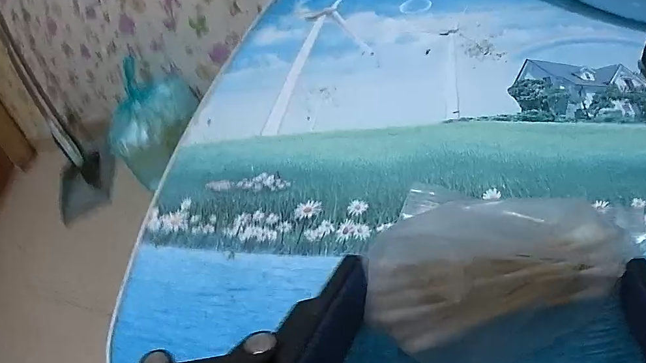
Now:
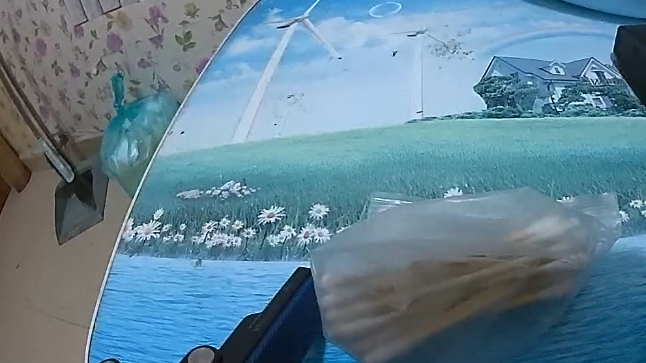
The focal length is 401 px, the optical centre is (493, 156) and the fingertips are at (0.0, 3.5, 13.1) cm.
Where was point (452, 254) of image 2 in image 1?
[501, 252]
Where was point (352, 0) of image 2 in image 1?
out of view
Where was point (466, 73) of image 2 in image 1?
[500, 75]
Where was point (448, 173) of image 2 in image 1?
[486, 173]
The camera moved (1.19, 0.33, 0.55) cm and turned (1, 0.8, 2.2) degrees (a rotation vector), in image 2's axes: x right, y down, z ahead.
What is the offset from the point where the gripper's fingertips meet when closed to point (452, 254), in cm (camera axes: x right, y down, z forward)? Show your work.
Same point in image 1: (501, 252)
Lens distortion: small
With the camera's turn undone = (501, 252) rotated by (-1, -0.8, -2.2) degrees = (499, 259)
Disparity in x = 499 − 452 = 47 px
Pixels from centre = 499 − 493 = 6 px
Depth = (focal length × move right − pixels from centre × move ahead) / disparity = (401 × 1.19 − 6 × 0.55) / 47 = (477.19 − 3.3) / 47 = 473.89 / 47 = 10.1 cm
Right of the camera = (x − centre x) × depth / focal length = (452 − 493) × 10.1 / 401 = -1.0 cm
Down from the camera = (y − centre y) × depth / focal length = (254 − 156) × 10.1 / 401 = 2.5 cm
From the fingertips = (right, down, depth) − fingertips = (-1.0, 2.5, 10.1) − (0.0, 3.5, 13.1) = (-1.0, -1.0, -3.0) cm
Would the fingertips close on that exact spot? maybe
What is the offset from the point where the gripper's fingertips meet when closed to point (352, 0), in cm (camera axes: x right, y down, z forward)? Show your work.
Same point in image 1: out of view, so can't triangulate
Depth by eye ≈ 25.4 cm
Right of the camera ≈ -9.9 cm
Down from the camera ≈ -10.9 cm
From the fingertips = (right, down, depth) − fingertips = (-9.9, -10.9, 25.4) − (0.0, 3.5, 13.1) = (-9.9, -14.4, 12.3) cm
Would the fingertips close on that exact spot? no
